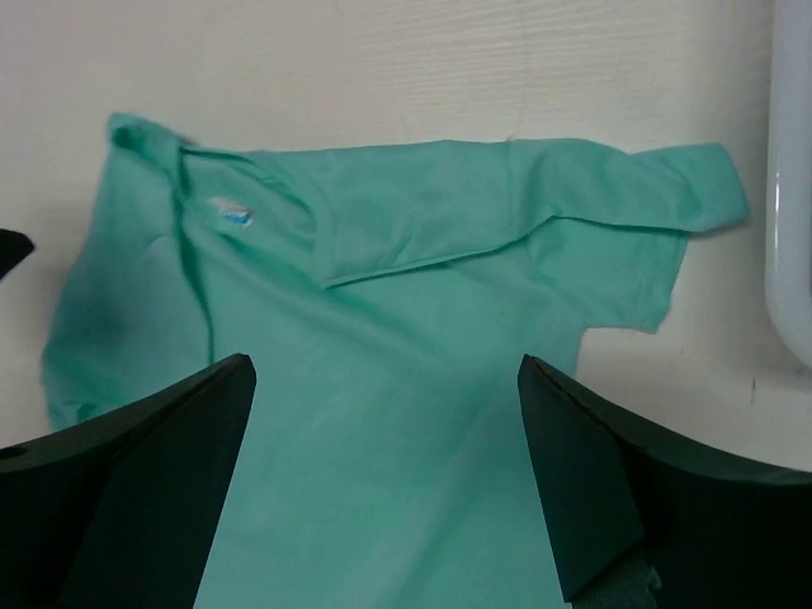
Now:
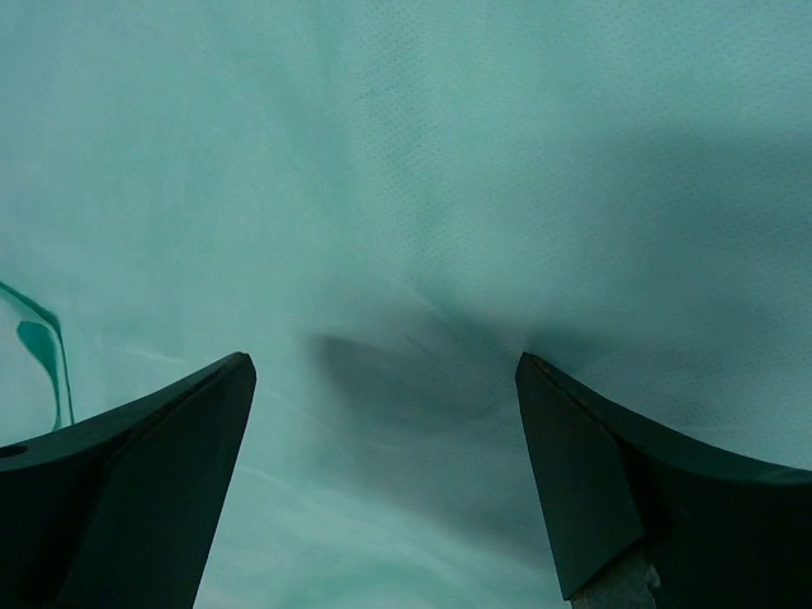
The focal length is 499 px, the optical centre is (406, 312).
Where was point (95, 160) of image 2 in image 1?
[272, 457]
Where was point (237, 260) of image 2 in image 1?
[348, 512]
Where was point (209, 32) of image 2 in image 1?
[348, 412]
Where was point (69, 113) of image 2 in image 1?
[262, 434]
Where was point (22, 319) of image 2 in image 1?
hidden
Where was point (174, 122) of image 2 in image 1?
[323, 445]
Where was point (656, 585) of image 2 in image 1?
on the gripper
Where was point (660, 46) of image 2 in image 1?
hidden
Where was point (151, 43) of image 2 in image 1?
[317, 412]
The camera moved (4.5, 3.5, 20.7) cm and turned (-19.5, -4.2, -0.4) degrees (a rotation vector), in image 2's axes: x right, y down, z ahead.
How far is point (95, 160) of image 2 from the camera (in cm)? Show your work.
Match in image 1: (272, 457)
Lens distortion: small
Without the rotation = (272, 457) rotated by (19.5, 4.2, 0.4) degrees = (315, 282)
Shift in x = 315 − 95 = 220 px
Pixels from centre = 315 − 406 = -91 px
Depth = (focal length × move right − pixels from centre × move ahead) / shift = (499 × 4.5 − (-91) × 20.7) / 220 = (2245.5 − (-1883.7)) / 220 = 4129.2 / 220 = 18.8 cm
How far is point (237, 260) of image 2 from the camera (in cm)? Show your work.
Match in image 1: (348, 512)
Lens distortion: small
Without the rotation = (348, 512) rotated by (19.5, 4.2, 0.4) degrees = (387, 332)
Shift in x = 387 − 237 = 150 px
Pixels from centre = 387 − 406 = -19 px
Depth = (focal length × move right − pixels from centre × move ahead) / shift = (499 × 4.5 − (-19) × 20.7) / 150 = (2245.5 − (-393.3)) / 150 = 2638.8 / 150 = 17.6 cm
